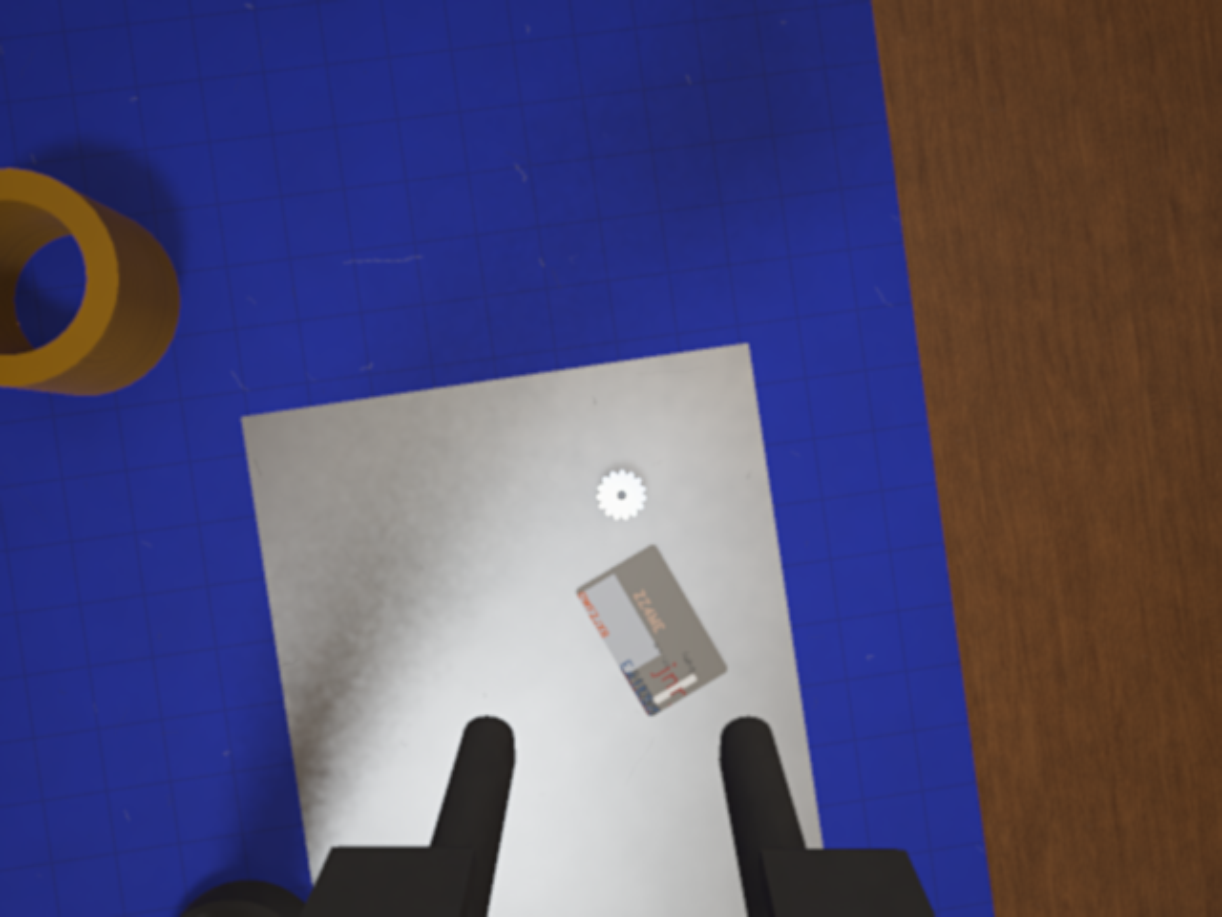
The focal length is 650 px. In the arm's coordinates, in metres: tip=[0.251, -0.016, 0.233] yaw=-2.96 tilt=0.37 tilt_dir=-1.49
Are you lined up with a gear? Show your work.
Gear: pixel (631, 495)
Going straight down, the gripper lands at: (599, 545)
Error right in the picture ≈ 0.019 m
Error up in the picture ≈ 0.029 m
Picture right, in the arm's axes = (cos(yaw), sin(yaw)) = (cos(-2.96), sin(-2.96)) = (-0.984, -0.181)
Picture up, in the arm's axes = (-sin(yaw), cos(yaw)) = (0.181, -0.984)
Move = error right × picture right + error up × picture up = 0.019 × (-0.984, -0.181) + 0.029 × (0.181, -0.984) = (-0.013, -0.032) m
Target = tip + move = (0.251, -0.016) + (-0.013, -0.032) = (0.238, -0.048) m
Length of the move = √((-0.013)² + (-0.032)²) = 0.035 m
Lined up (within 0.02 m)? 0.035 ≥ 0.02, so no
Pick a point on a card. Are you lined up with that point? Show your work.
Card: pixel (652, 631)
Going straight down, the gripper lands at: (599, 545)
Error right in the picture ≈ 0.030 m
Error up in the picture ≈ -0.050 m
Picture right, in the arm's axes = (cos(yaw), sin(yaw)) = (cos(-2.96), sin(-2.96)) = (-0.984, -0.181)
Picture up, in the arm's axes = (-sin(yaw), cos(yaw)) = (0.181, -0.984)
Move = error right × picture right + error up × picture up = 0.030 × (-0.984, -0.181) + (-0.050) × (0.181, -0.984) = (-0.039, 0.044) m
Target = tip + move = (0.251, -0.016) + (-0.039, 0.044) = (0.212, 0.028) m
Length of the move = √((-0.039)² + 0.044²) = 0.059 m
Lined up (within 0.02 m)? 0.059 ≥ 0.02, so no
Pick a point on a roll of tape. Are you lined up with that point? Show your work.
Roll of tape: pixel (115, 298)
Going straight down, the gripper lands at: (599, 545)
Error right in the picture ≈ -0.237 m
Error up in the picture ≈ 0.128 m
Picture right, in the arm's axes = (cos(yaw), sin(yaw)) = (cos(-2.96), sin(-2.96)) = (-0.984, -0.181)
Picture up, in the arm's axes = (-sin(yaw), cos(yaw)) = (0.181, -0.984)
Move = error right × picture right + error up × picture up = -0.237 × (-0.984, -0.181) + 0.128 × (0.181, -0.984) = (0.256, -0.083) m
Target = tip + move = (0.251, -0.016) + (0.256, -0.083) = (0.507, -0.099) m
Length of the move = √(0.256² + (-0.083)²) = 0.269 m
Lined up (within 0.02 m)? 0.269 ≥ 0.02, so no
